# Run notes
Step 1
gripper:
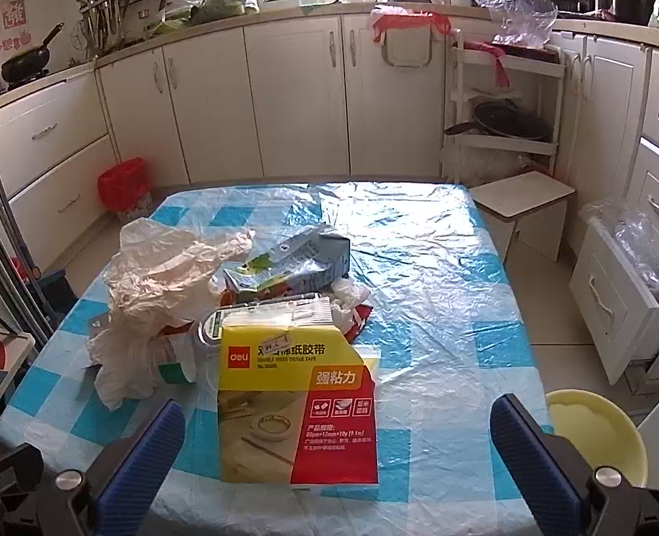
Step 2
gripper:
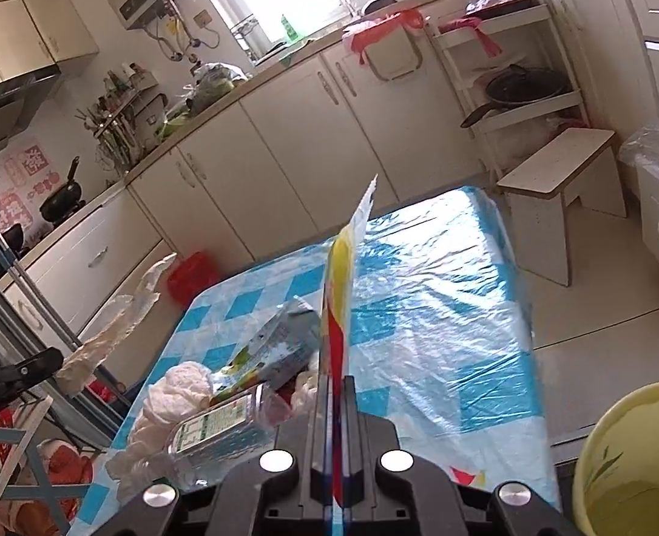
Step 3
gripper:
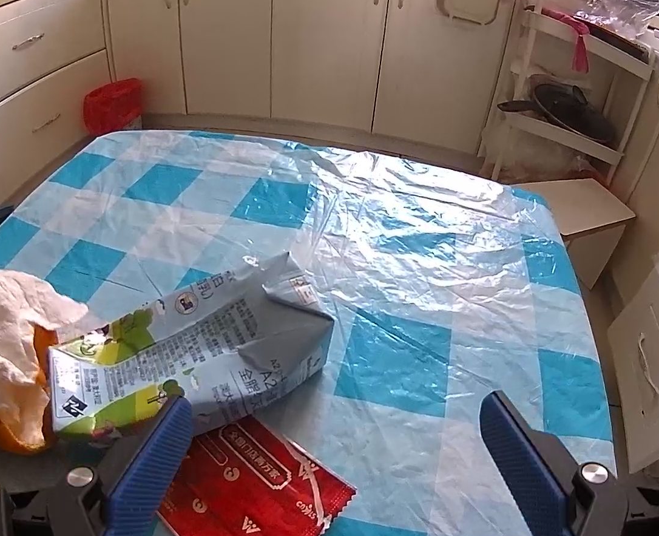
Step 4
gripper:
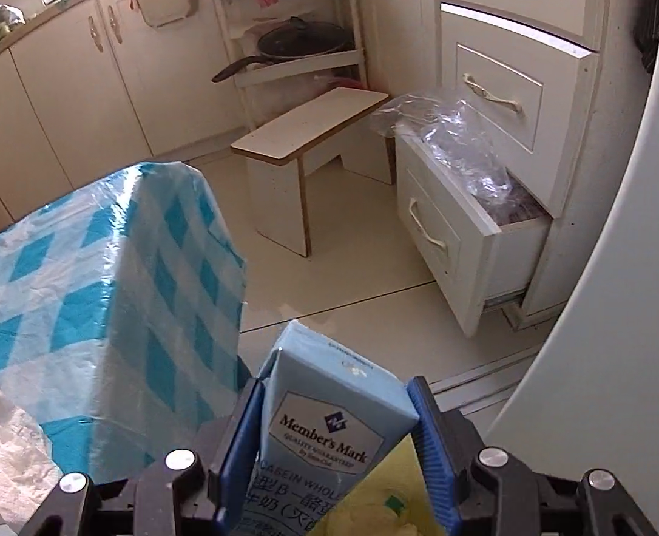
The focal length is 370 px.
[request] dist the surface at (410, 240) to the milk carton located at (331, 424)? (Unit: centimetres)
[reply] 78.3 centimeters.
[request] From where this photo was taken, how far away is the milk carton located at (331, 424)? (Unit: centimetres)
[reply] 9.4 centimeters.
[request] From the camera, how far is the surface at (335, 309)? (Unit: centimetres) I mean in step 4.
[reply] 74.4 centimeters.
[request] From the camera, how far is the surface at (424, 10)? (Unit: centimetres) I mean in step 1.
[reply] 105.7 centimeters.
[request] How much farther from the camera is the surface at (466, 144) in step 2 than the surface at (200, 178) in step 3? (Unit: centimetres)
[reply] 95.3 centimeters.
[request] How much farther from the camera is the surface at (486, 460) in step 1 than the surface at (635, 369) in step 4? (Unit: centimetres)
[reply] 4.7 centimeters.
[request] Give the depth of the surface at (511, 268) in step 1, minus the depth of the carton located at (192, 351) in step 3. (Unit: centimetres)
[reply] 91.6 centimeters.
